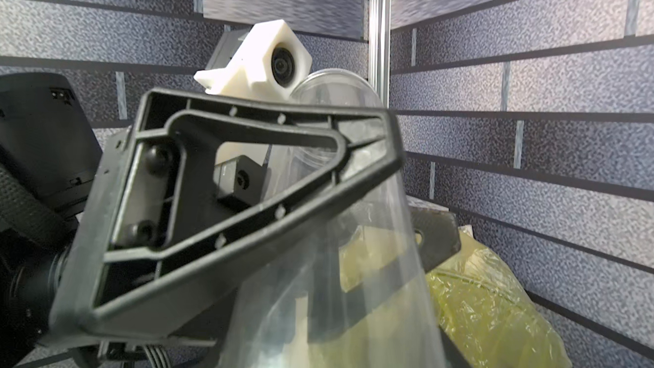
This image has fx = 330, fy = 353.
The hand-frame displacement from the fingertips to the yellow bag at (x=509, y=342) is 198 mm right, 247 mm down and 182 mm forward.
